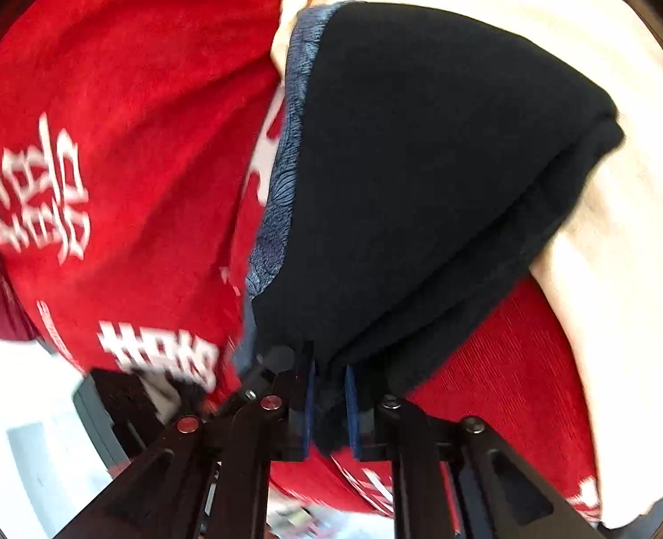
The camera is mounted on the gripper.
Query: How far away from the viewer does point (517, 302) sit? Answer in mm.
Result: Its depth is about 106 millimeters.
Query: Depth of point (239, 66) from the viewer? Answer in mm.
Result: That's 192 millimeters.
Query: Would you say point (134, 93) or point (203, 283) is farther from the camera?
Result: The farther one is point (203, 283).
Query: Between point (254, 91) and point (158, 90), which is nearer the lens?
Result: The nearer one is point (158, 90).
